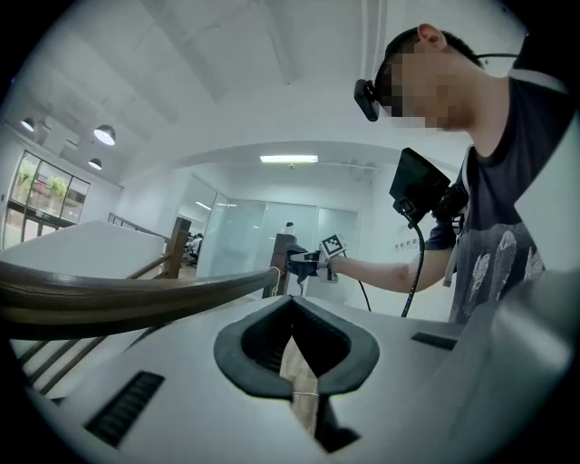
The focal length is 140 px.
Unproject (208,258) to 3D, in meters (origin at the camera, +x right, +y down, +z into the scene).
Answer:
(-2.088, 0.718, 3.163)

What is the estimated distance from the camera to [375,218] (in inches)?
91.03

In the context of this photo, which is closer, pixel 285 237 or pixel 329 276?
pixel 329 276

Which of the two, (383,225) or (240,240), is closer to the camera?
(383,225)

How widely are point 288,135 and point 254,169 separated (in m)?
2.642

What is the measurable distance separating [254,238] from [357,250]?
225.0cm

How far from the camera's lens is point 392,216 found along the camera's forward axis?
1.643 meters

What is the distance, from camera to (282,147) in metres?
1.239

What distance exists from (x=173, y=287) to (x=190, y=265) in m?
5.033

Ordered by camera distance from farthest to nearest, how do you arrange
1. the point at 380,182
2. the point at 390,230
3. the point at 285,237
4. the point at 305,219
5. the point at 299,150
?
1. the point at 305,219
2. the point at 380,182
3. the point at 390,230
4. the point at 299,150
5. the point at 285,237

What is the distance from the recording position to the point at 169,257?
4.160ft

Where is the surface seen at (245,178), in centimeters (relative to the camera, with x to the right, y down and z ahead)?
(-124.6, -144.8, 351.6)

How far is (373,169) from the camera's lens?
91.26 inches

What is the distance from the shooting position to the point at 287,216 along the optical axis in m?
3.033

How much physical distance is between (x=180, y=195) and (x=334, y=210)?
3.138 m

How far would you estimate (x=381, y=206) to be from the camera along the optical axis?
6.977 feet

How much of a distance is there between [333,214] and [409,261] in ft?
6.052

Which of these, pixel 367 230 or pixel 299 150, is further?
pixel 367 230

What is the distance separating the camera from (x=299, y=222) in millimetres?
2941

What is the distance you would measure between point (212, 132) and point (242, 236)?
226.6cm

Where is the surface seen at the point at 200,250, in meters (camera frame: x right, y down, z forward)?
(-2.160, 0.478, 2.933)

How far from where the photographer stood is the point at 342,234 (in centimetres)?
267.8

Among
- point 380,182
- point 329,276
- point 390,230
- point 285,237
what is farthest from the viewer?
point 380,182
